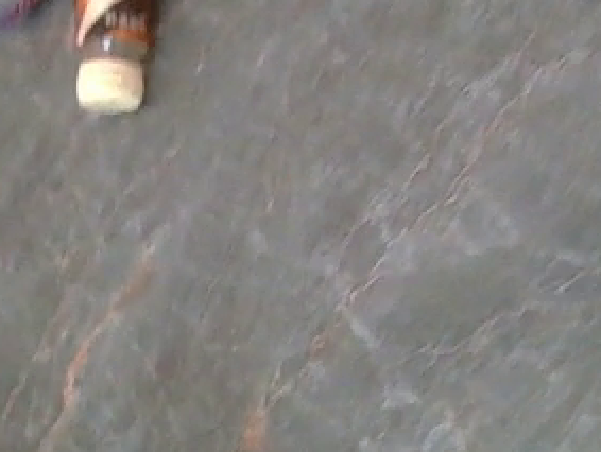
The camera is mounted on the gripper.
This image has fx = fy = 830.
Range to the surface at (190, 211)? 38.8 centimeters
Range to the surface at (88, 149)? 44.0 centimeters
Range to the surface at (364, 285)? 32.6 centimeters
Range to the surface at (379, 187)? 33.4 centimeters
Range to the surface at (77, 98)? 45.5 centimeters
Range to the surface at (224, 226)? 37.4 centimeters
